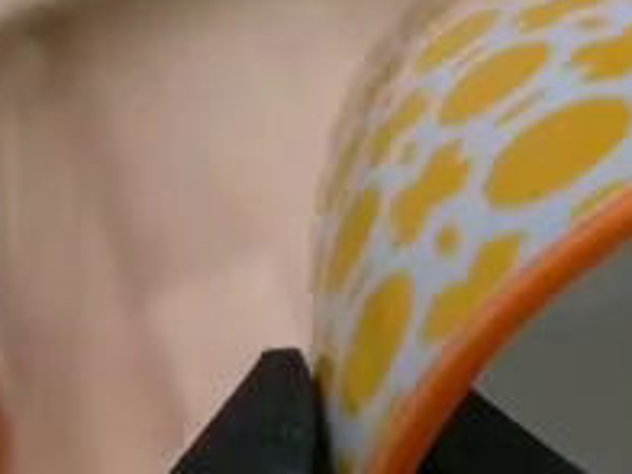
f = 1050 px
**Say which is nearer to the lens: pixel (85,359) or pixel (540,30).**
pixel (540,30)

**In this picture, how far from the camera is pixel (601,301)?**
~13.8 centimetres

**What's the as-the-crow-flies distance from pixel (346,11) to pixel (540,30)?**
~20.8 centimetres

**Find the distance between pixel (137,427) and the camera.**
~32.4 centimetres

**Find the distance between pixel (601,301) and pixel (85,359).**
~22.1 centimetres

**Quick one: pixel (346,11) nearer the lens than pixel (375,178)? (yes/no)**
no

**What's the z-distance of pixel (143,188) from the camera?**
~32.8 centimetres

